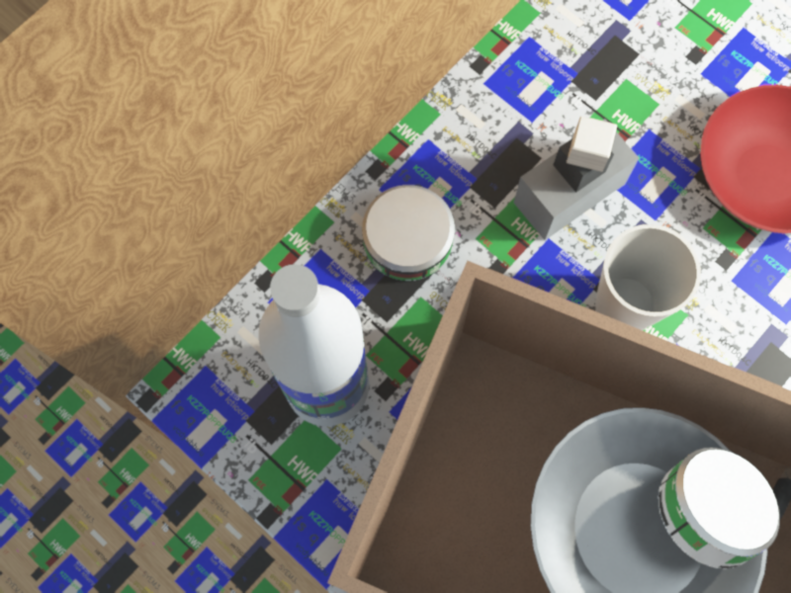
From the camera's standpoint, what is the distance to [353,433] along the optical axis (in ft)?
3.01

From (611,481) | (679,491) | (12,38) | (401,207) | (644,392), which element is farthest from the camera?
(401,207)

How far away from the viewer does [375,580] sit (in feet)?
2.88

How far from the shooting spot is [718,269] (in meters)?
0.96

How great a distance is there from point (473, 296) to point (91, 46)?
39.1 cm

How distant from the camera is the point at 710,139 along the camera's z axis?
3.183ft

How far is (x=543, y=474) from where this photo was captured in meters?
0.78

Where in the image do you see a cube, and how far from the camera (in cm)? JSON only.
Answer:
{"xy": [591, 143], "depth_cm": 85.3}

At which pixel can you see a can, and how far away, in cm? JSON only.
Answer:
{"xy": [407, 232], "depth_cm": 93.4}

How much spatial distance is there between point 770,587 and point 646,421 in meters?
0.20

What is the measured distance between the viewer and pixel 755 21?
3.394 feet

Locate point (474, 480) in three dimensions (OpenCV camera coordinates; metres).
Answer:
(0.069, 0.163, 0.901)

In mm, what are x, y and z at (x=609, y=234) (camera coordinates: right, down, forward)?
(203, -59, 970)

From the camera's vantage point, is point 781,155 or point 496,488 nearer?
point 496,488

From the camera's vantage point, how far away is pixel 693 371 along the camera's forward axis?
0.77 metres

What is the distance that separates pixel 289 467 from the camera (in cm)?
90.8

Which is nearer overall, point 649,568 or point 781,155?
point 649,568

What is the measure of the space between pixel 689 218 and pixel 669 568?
13.62 inches

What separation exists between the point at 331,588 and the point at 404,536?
0.08 m
